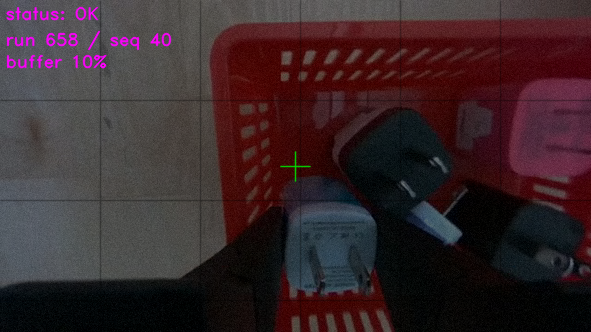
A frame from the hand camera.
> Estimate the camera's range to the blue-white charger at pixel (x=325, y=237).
Approx. 89 mm.
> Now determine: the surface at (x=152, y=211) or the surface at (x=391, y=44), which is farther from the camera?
The surface at (x=152, y=211).
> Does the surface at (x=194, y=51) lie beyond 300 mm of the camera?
No.
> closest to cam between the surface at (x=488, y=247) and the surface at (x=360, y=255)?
The surface at (x=360, y=255).
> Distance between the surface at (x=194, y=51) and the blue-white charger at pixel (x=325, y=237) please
Approx. 94 mm.
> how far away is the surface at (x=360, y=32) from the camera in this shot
Approx. 75 mm.
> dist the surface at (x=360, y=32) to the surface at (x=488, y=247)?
Approx. 98 mm.
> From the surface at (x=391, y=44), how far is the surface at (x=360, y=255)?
Approx. 62 mm.
